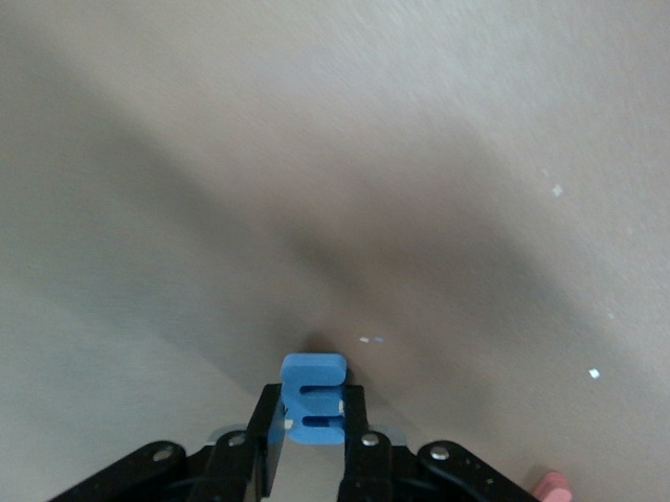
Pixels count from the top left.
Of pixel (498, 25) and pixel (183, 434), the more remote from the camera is pixel (183, 434).
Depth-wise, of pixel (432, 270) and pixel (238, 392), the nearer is pixel (432, 270).
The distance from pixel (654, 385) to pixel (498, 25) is 5.3 in.
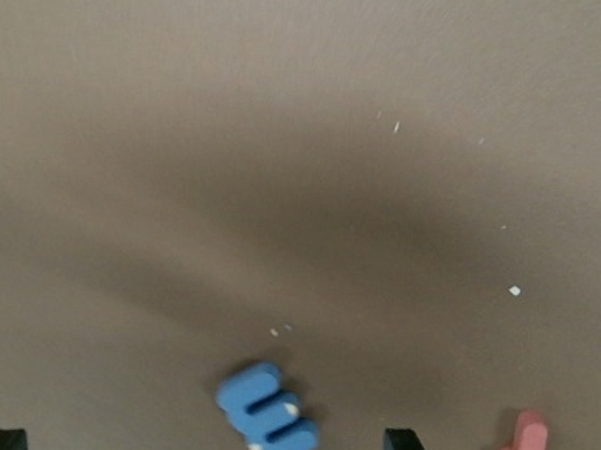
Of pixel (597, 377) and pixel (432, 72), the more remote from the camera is pixel (597, 377).
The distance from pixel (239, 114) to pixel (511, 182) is 3.6 in.
